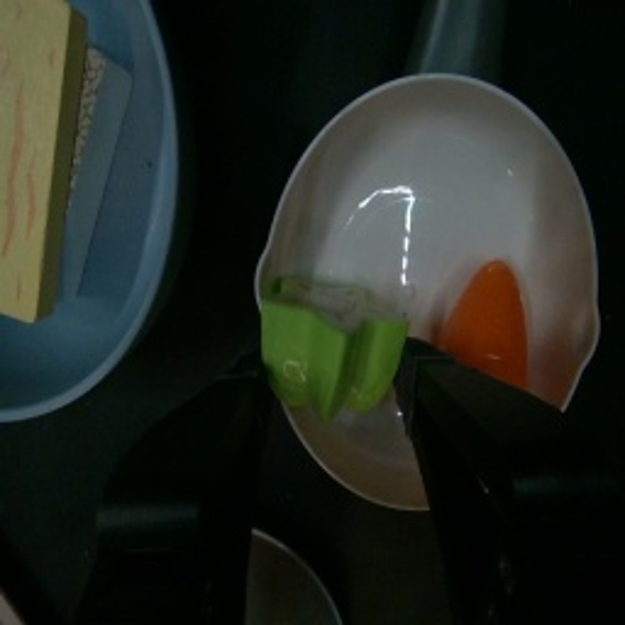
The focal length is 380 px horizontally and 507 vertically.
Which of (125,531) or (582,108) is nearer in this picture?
(125,531)

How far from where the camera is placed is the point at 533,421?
0.081m

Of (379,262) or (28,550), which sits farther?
(28,550)

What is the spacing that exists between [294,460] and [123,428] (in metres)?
0.079

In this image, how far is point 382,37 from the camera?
147mm

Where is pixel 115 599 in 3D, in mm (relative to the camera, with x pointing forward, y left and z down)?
(66, 34, 37)

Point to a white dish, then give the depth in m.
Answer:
(465, 220), 0.143 m

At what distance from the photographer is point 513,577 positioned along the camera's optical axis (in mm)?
72

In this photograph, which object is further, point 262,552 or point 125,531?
point 262,552

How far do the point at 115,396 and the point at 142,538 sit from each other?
11.7 cm

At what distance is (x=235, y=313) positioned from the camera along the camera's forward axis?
16.5 cm

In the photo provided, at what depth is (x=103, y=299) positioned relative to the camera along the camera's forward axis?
0.510ft

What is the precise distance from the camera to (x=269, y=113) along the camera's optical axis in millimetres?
153

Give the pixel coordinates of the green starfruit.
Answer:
[328,347]

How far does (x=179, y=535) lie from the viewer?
0.070m

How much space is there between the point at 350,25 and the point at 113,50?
3.51 inches

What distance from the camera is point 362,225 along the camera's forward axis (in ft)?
0.477

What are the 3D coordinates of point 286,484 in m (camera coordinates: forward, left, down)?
(0.179, 0.012, 0.060)

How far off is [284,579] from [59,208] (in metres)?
0.146
